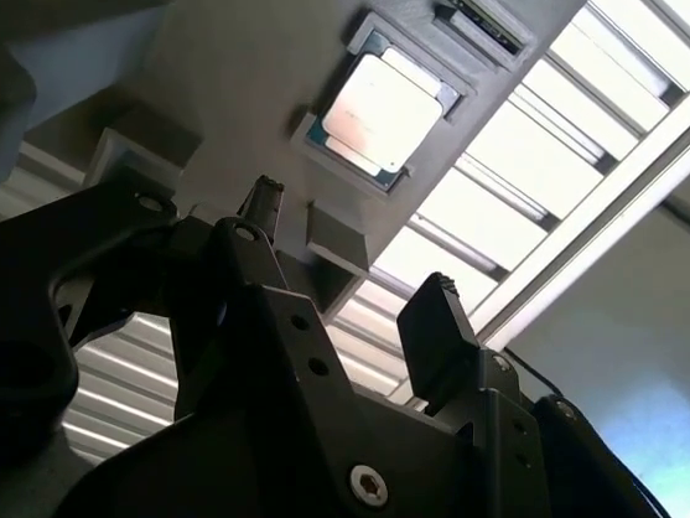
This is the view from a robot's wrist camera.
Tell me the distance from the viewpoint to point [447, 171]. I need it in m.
0.244 meters
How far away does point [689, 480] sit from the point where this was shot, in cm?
182.5 centimeters
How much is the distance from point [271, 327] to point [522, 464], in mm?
49 millimeters
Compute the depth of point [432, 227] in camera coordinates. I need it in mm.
269 millimeters
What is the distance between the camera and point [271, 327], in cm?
8.1 centimeters
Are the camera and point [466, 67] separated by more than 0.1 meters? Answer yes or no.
yes
